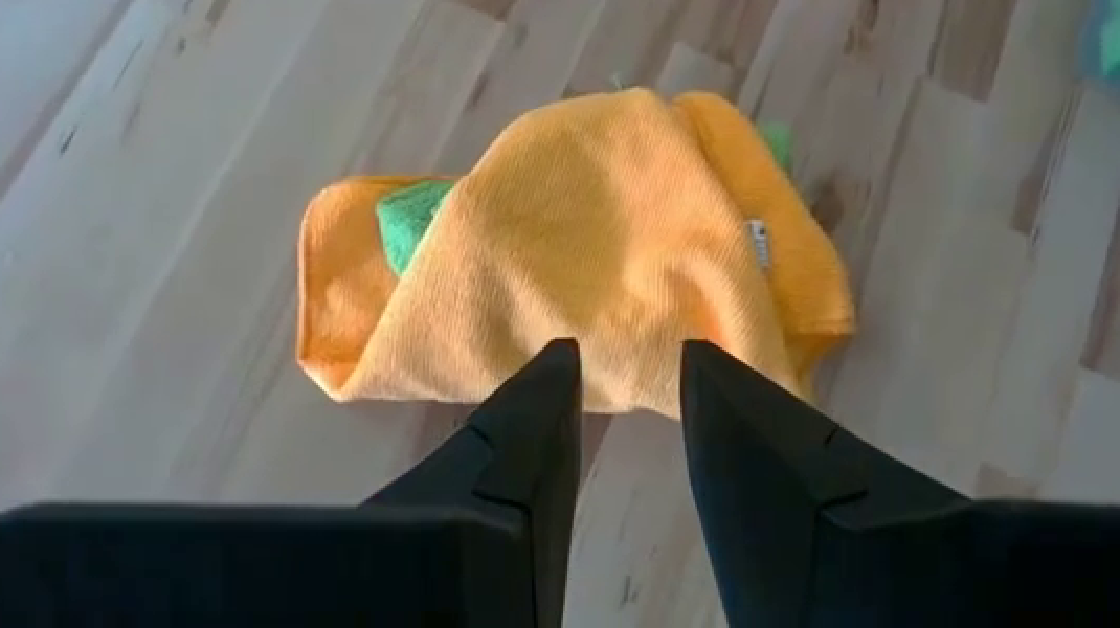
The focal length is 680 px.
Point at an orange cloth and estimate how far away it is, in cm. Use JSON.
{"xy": [593, 252], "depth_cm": 29.2}
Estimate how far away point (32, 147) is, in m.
0.328
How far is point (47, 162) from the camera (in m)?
0.328
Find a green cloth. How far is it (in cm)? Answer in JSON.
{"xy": [409, 214], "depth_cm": 31.3}
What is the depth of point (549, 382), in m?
0.086
